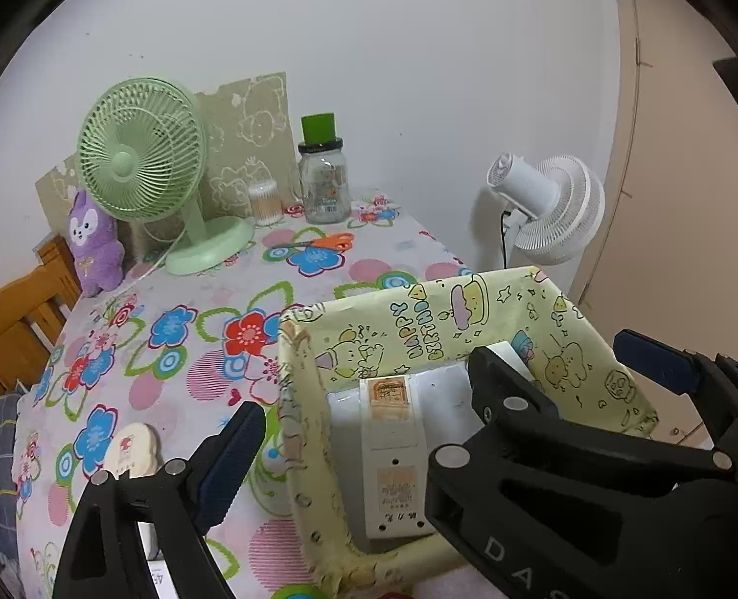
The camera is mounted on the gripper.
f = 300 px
Prompt: Based on this photo, what's the distance between the surface at (183, 118) and the surface at (418, 334) (cm)?
Response: 35.6

Prompt: Pick the nearer of the surface at (418, 334) and the surface at (571, 152).
Response: surface at (418, 334)

Prompt: Check if the surface at (183, 118) is closer to camera than the surface at (217, 130).
Response: Yes.

Prompt: How far does the camera sit from the surface at (426, 423) (cm)?
Response: 21.4

Prompt: Need depth of the surface at (119, 328) from the camera. (Unit: cm)
Response: 33.3

Prompt: How far from the camera would you say the surface at (329, 429) is (cm)?
Response: 20.9

